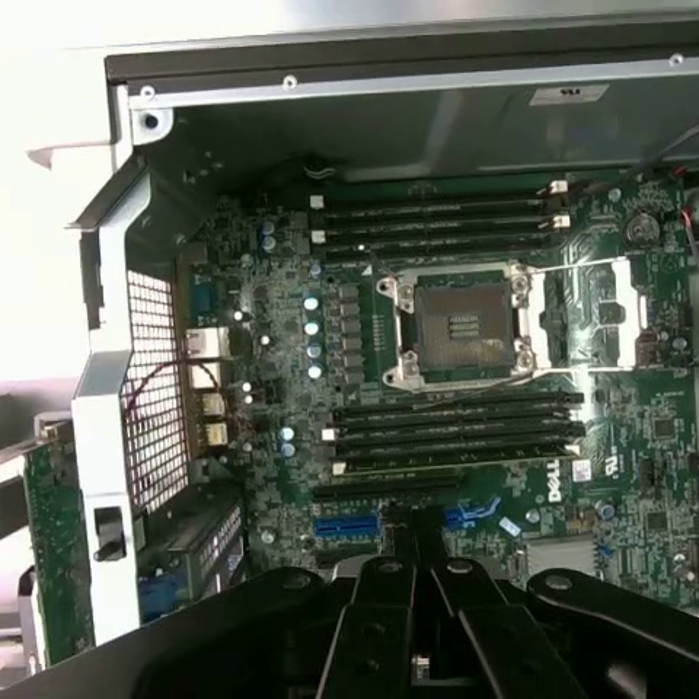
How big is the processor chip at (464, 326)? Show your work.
Actual span: about 5.9 cm
Edge pixels: (416, 328), (513, 324)
Span in pixels = sqrt((513 - 416)^2 + (328 - 324)^2) = 97 px
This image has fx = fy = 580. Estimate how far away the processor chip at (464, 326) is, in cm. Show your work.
Distance = focal length * actual span / span in pixels = 580 * 5.9 / 97 = 35.3 cm
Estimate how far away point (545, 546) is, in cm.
34.9
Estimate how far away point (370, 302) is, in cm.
35.0
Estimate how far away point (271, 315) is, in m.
0.350
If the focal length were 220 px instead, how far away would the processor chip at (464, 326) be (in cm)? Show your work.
Distance = focal length * actual span / span in pixels = 220 * 5.9 / 97 = 13.4 cm
